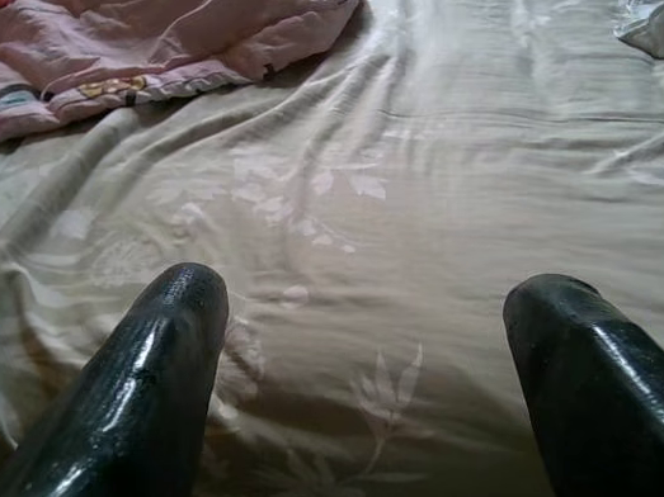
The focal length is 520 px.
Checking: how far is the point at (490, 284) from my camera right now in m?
0.375
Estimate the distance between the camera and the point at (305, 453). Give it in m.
0.328
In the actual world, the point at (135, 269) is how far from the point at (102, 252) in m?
0.042
